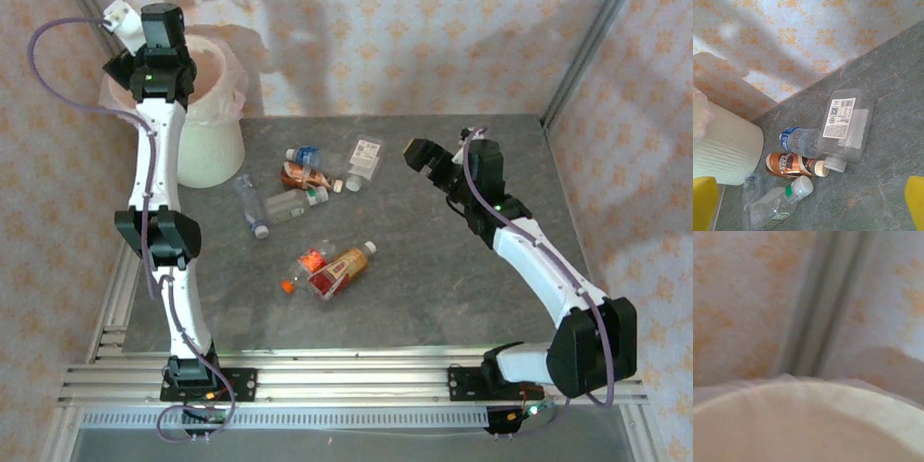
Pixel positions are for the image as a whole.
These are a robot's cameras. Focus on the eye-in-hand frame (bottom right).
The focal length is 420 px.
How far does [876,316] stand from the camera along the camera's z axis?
35.3 centimetres

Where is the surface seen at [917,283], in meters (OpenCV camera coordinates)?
(0.082, -0.048, 0.315)

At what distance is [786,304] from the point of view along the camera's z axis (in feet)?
1.180

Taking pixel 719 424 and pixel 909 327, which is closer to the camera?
pixel 719 424

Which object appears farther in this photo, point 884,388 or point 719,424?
point 884,388

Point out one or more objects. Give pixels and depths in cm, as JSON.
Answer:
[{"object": "bin", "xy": [799, 401], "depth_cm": 26.9}]

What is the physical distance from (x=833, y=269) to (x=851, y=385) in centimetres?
10.1

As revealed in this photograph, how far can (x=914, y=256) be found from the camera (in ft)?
1.019

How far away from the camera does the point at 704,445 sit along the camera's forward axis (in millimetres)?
238

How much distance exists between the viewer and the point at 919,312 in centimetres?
32.2

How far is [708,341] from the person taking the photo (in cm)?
32.4

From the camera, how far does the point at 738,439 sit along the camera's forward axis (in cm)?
25.7

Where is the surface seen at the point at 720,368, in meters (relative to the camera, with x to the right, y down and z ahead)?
(-0.076, 0.019, 0.359)

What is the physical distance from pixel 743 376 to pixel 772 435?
0.128 m

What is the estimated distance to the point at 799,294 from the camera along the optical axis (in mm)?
359

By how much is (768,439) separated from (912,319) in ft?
0.479

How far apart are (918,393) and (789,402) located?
0.422 feet

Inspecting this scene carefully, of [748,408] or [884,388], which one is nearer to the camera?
[748,408]
